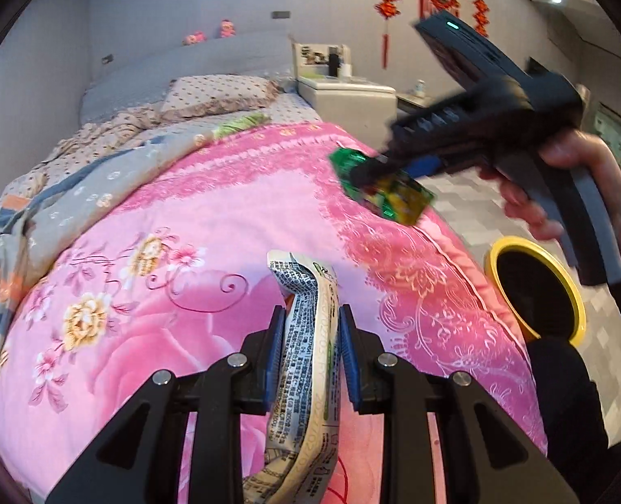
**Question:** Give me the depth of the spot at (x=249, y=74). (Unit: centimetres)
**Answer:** Roughly 149 cm.

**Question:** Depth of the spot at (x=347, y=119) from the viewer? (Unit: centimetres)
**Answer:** Somewhere near 116 cm.

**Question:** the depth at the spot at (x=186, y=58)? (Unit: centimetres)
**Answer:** About 137 cm from the camera.

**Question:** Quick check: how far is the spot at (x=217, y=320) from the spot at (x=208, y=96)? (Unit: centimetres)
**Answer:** Best guess: 157 cm.

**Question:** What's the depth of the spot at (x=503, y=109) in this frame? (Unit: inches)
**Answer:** I'd say 3 in.

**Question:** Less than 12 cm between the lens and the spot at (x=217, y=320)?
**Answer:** no

